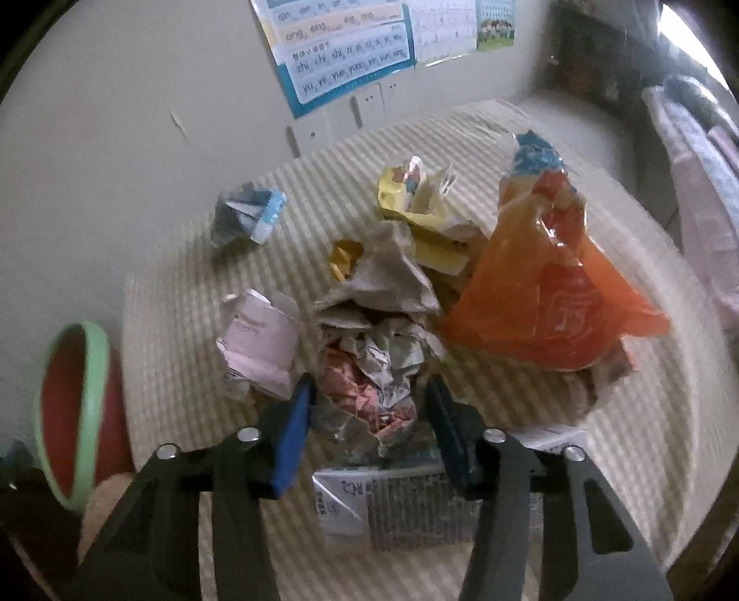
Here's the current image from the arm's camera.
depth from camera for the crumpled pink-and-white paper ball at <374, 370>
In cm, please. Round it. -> The crumpled pink-and-white paper ball at <374, 370> has a depth from the camera of 10 cm.
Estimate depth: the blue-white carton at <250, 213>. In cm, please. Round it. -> Along the camera's viewing axis, the blue-white carton at <250, 213> is 21 cm out.
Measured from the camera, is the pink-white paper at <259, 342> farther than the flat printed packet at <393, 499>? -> yes
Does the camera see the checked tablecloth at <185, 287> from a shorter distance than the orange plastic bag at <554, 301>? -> no
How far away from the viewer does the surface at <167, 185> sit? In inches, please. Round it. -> The estimated depth of the surface at <167, 185> from the camera is 14 in.
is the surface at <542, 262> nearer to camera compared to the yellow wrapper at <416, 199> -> yes
